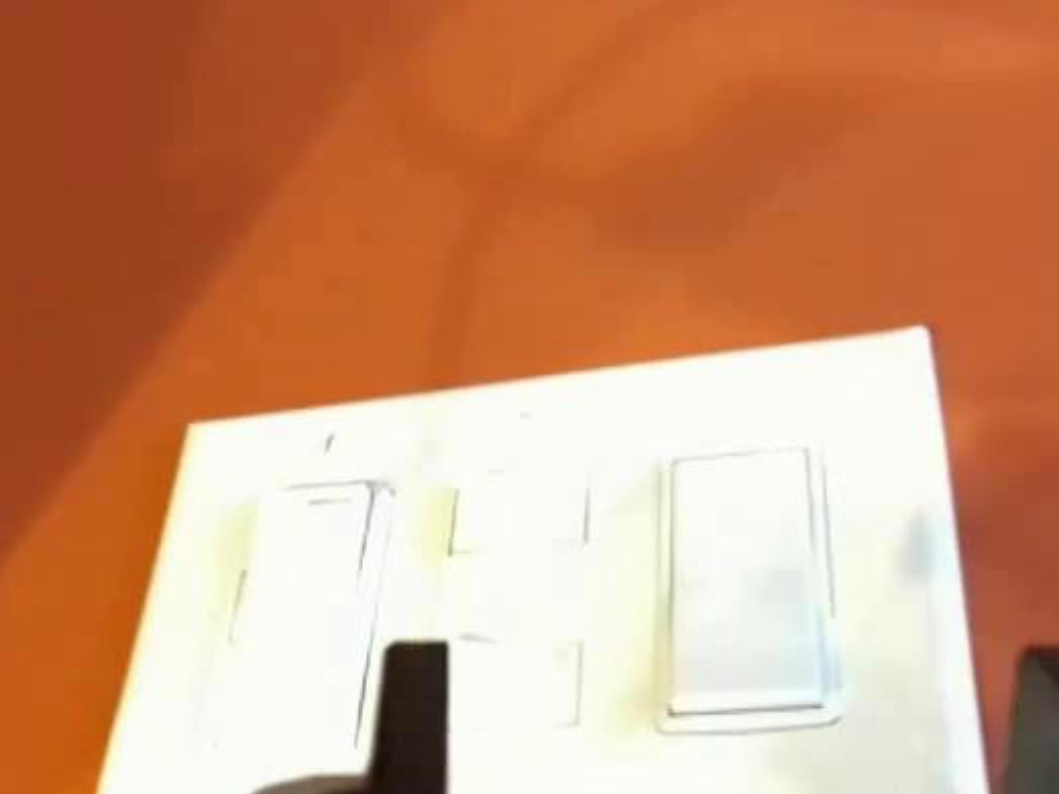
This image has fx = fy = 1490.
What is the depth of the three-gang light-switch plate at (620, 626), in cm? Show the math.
Actual size ≈ 16.4 cm
Opposite edges: (119, 710), (963, 602)
Apparent size = √((963 - 119)² + (710 - 602)²) = 851 px
Distance from the camera = focal length · actual size / apparent size = 1490 · 16.4 / 851 = 28.7 cm
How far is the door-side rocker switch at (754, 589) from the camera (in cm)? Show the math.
Actual size ≈ 3.0 cm
Opposite edges: (664, 589), (829, 589)
Apparent size = 829 - 664 = 165 px
Distance from the camera = focal length · actual size / apparent size = 1490 · 3.0 / 165 = 27.1 cm
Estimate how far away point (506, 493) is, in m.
0.306
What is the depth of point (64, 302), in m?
0.386
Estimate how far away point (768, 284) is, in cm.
31.9
